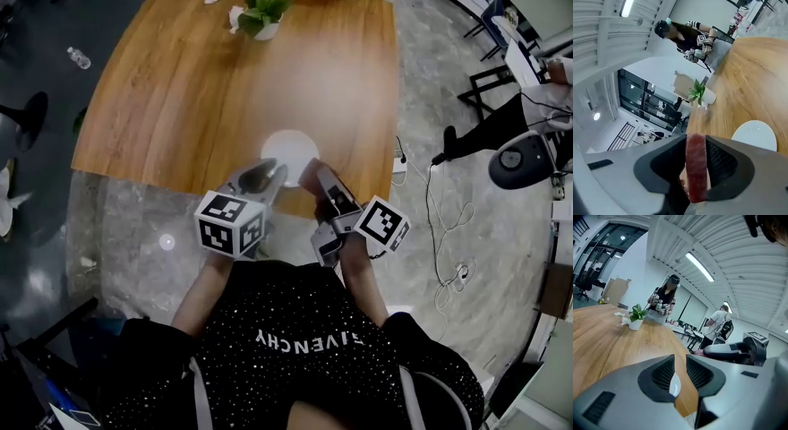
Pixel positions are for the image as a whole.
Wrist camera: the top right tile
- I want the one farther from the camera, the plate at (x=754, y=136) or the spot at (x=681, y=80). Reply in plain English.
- Of the plate at (x=754, y=136) and the spot at (x=681, y=80), the more distant from the viewpoint is the spot at (x=681, y=80).
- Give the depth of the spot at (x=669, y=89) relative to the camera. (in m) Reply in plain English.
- The spot at (x=669, y=89) sits 3.86 metres from the camera.
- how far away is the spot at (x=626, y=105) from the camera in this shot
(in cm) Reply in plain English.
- Seen from the camera, the spot at (x=626, y=105) lies at a depth of 595 centimetres.
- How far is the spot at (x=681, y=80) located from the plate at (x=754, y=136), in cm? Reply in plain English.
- A straight line from the spot at (x=681, y=80) to the plate at (x=754, y=136) would be 337 centimetres long.
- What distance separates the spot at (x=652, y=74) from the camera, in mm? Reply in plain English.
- The depth of the spot at (x=652, y=74) is 3574 millimetres.
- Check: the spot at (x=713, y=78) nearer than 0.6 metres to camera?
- No
